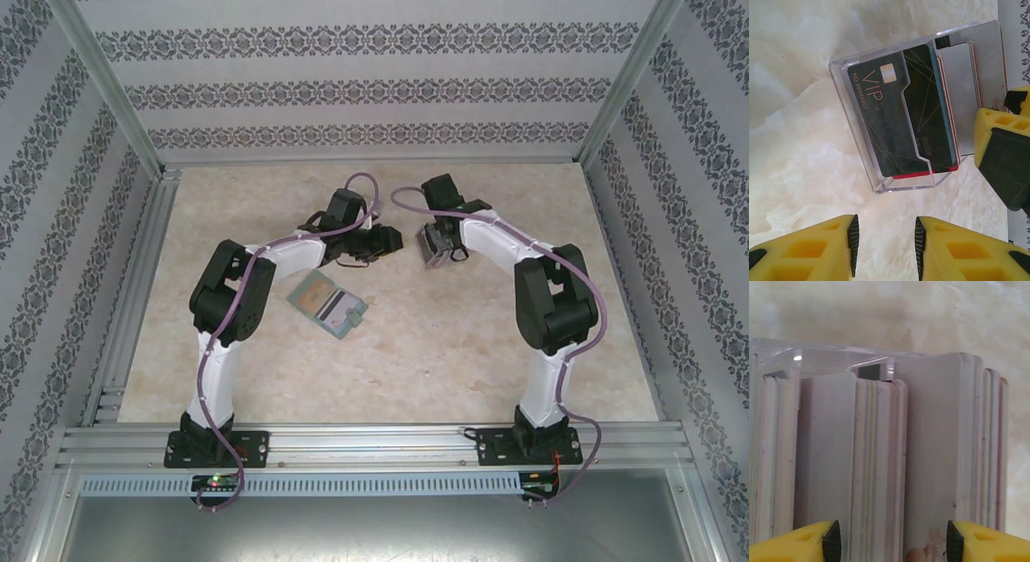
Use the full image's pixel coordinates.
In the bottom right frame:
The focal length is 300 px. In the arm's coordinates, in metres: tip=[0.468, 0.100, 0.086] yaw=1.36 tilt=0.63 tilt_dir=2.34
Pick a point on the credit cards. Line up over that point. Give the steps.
Credit cards: pixel (878, 457)
Going straight down, the gripper lands at: (886, 529)
Offset right in the image ~ -0.003 m
Offset up in the image ~ 0.025 m
Image right, in the arm's axes = (cos(yaw), sin(yaw)) = (cos(1.36), sin(1.36)) = (0.209, 0.978)
Image up, in the arm's axes = (-sin(yaw), cos(yaw)) = (-0.978, 0.209)
Move = offset right * image right + offset up * image up = -0.003 * (0.209, 0.978) + 0.025 * (-0.978, 0.209) = (-0.025, 0.002) m
Goal = tip + move = (0.468, 0.100) + (-0.025, 0.002) = (0.443, 0.102) m
Distance to move = sqrt((-0.025)**2 + 0.002**2) = 0.025 m
Lined up before the move (within 0.02 m)? 0.025 >= 0.02, so no
